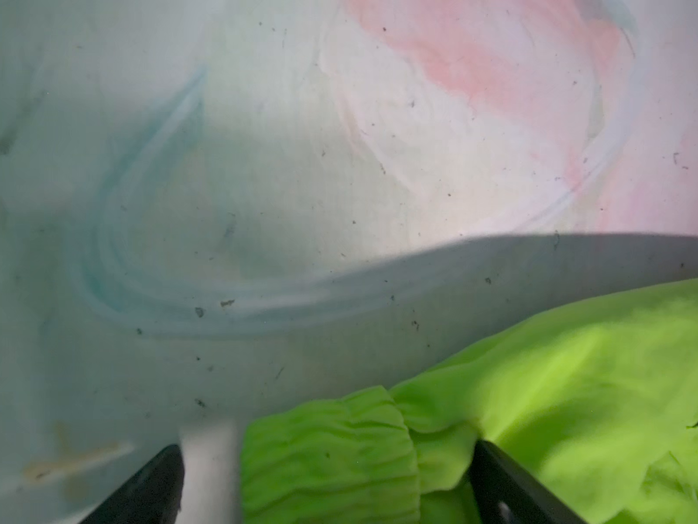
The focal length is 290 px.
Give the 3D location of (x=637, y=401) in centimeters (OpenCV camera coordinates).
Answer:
(12.9, 5.9, 13.8)

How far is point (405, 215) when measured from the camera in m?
0.128

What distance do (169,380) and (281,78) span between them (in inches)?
4.08

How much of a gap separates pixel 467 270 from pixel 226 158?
0.368ft

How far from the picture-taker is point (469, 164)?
5.54 inches

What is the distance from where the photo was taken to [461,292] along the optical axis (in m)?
0.141

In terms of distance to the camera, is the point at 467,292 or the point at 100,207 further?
the point at 467,292

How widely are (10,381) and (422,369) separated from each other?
0.143 metres

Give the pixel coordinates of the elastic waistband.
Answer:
[326, 449]

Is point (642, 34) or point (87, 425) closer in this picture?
point (87, 425)

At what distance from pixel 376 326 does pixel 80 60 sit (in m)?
0.126

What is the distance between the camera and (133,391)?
0.087 meters

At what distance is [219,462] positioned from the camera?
0.097 m

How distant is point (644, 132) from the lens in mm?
194

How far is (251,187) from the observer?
0.335 feet

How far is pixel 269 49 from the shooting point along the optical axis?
0.104 meters

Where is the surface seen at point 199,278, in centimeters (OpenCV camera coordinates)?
(-5.1, 0.6, 9.5)

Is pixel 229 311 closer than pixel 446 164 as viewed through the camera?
Yes
